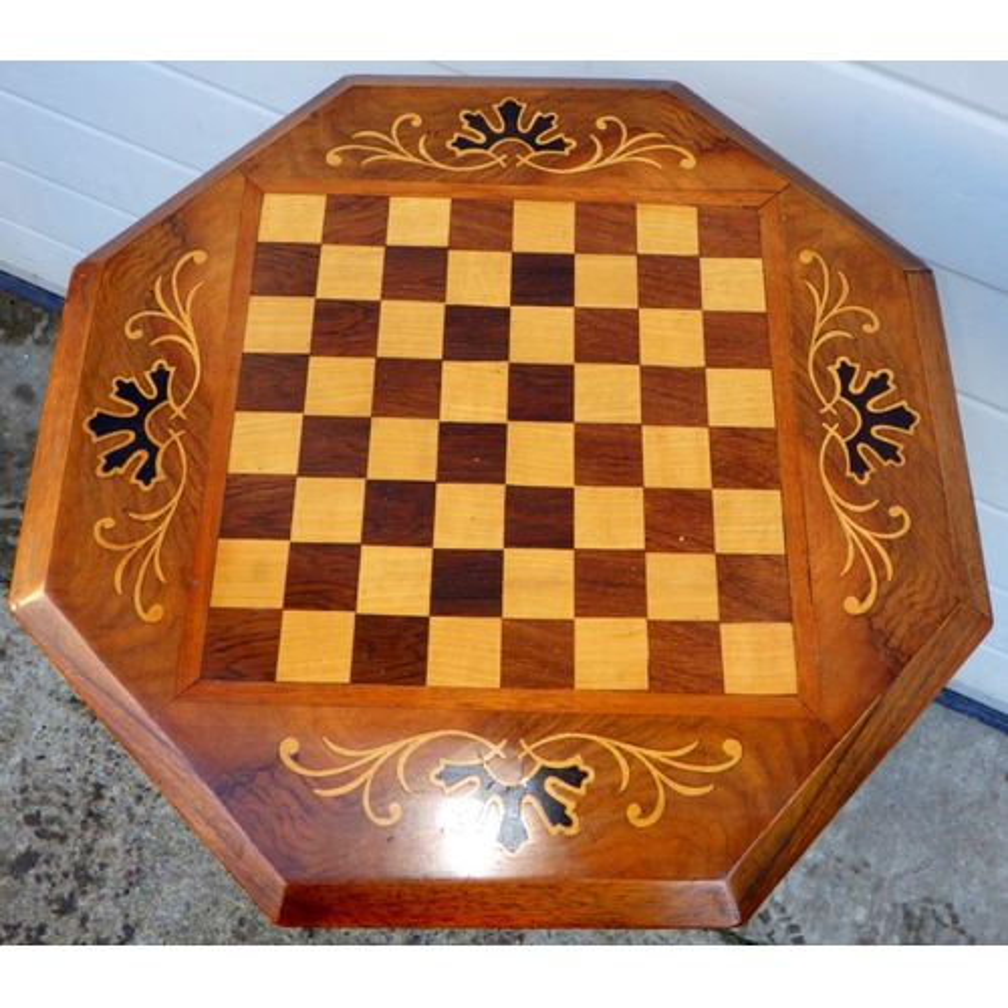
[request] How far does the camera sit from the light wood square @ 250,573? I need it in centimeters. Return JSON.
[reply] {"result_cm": 93.4}
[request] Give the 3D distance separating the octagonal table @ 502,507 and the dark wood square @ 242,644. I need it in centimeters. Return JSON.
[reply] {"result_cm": 17.9}
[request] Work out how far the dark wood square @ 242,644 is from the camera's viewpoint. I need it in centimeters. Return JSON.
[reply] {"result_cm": 91.8}
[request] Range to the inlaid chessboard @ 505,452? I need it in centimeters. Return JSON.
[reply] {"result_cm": 97.1}
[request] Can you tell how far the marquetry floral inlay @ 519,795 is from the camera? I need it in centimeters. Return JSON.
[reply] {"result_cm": 88.8}
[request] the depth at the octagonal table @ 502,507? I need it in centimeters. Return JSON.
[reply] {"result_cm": 95.6}
